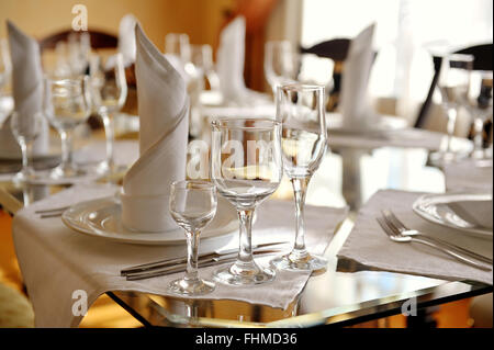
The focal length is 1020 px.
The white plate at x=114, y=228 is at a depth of 45.7in.
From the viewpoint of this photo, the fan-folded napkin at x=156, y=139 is 45.4in away.
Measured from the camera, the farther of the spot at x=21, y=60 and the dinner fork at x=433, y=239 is the spot at x=21, y=60.
